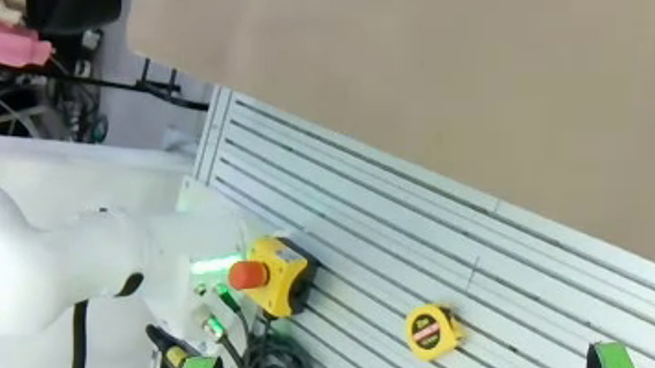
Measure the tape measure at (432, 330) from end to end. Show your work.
Actual size ≈ 5.8 cm
Opposite edges: (420, 306), (444, 353)
Apparent size = √((444 − 420)² + (353 − 306)²) = 53 px
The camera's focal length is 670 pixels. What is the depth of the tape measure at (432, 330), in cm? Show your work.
Distance from the camera = focal length × actual size / apparent size = 670 × 5.8 / 53 = 73.3 cm
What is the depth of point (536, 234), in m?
0.66
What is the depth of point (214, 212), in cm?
93.5
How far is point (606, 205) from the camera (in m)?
0.48
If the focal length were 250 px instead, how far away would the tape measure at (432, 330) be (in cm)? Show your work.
Distance from the camera = focal length × actual size / apparent size = 250 × 5.8 / 53 = 27.4 cm
